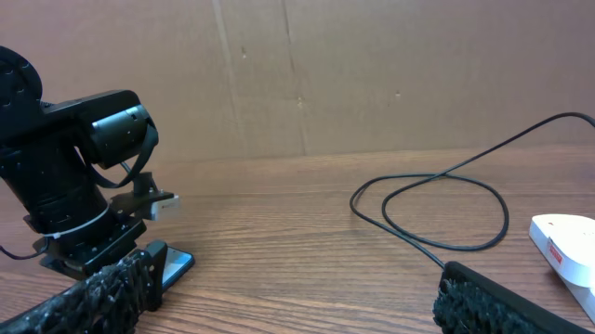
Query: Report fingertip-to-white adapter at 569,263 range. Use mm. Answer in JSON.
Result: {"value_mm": 284}
